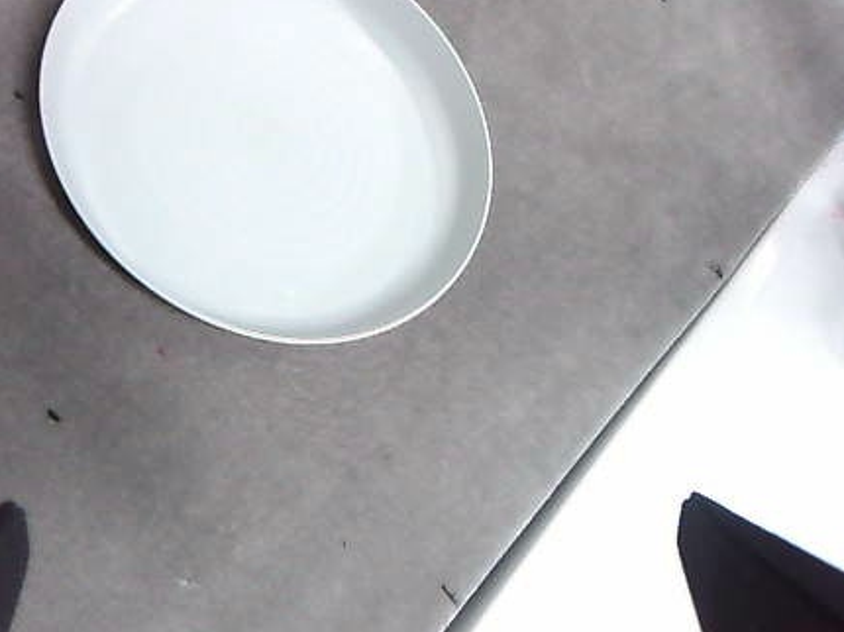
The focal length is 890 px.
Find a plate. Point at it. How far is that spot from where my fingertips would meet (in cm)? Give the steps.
Where the fingertips would meet: pixel (363, 521), depth ≈ 12.3 cm
Plate: pixel (450, 159), depth ≈ 39.8 cm
Ahead = object depth - fingertip depth = 39.8 - 12.3 = 27.5 cm
Right of the fingertips ≈ 4.1 cm
Down from the fingertips ≈ -9.6 cm
Straight-line distance = sqrt(ahead^2 + right^2 + down^2) = sqrt(27.5^2 + 4.1^2 + (-9.6)^2) = 29.4 cm
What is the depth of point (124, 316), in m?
0.325
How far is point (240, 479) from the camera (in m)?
0.323
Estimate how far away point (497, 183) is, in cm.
41.3
